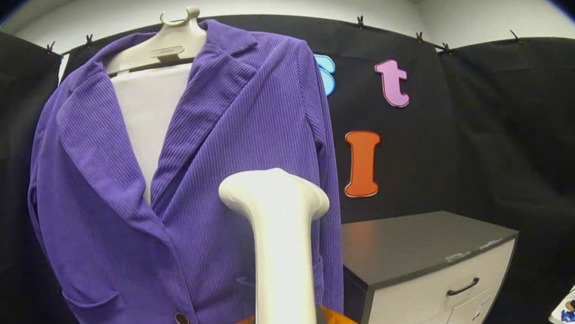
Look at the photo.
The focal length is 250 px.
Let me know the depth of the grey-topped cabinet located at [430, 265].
13.8 inches from the camera.
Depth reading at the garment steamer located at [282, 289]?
Its depth is about 4.2 inches.
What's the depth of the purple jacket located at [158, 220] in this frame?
It's about 9.8 inches away.
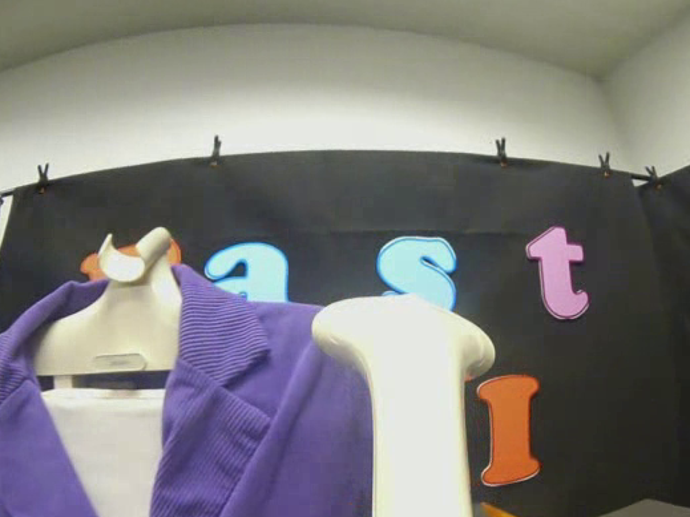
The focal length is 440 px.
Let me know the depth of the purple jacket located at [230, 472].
10.7 inches from the camera.
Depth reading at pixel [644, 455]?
Its depth is about 35.0 inches.
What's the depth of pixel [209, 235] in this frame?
It's about 42.4 inches away.
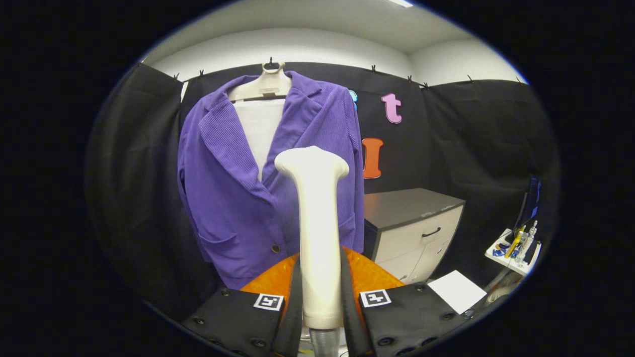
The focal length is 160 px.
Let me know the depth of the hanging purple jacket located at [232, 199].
12.2 inches from the camera.
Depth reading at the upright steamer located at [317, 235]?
Its depth is about 4.6 inches.
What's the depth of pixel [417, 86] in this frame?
It's about 43.7 inches away.
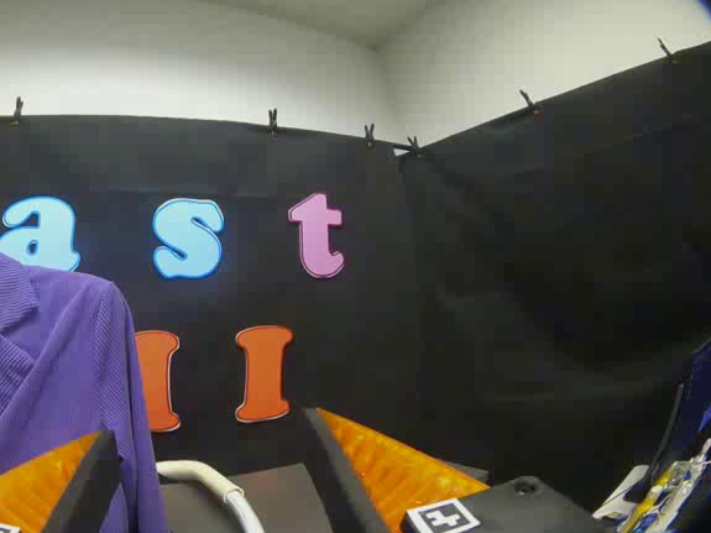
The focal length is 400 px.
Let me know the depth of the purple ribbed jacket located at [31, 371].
10.4 inches from the camera.
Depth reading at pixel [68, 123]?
Its depth is about 35.2 inches.
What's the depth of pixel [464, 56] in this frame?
It's about 75.3 inches away.
